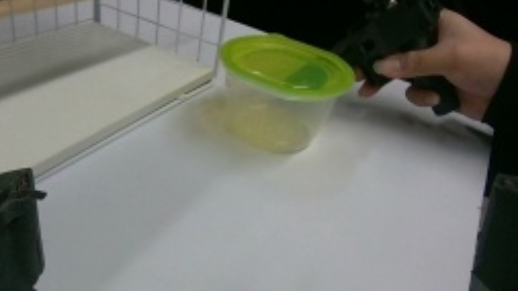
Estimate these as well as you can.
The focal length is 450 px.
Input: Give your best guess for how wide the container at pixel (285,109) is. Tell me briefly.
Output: About 3.4 inches.
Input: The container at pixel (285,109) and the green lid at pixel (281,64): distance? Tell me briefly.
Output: Close to 2.3 inches.
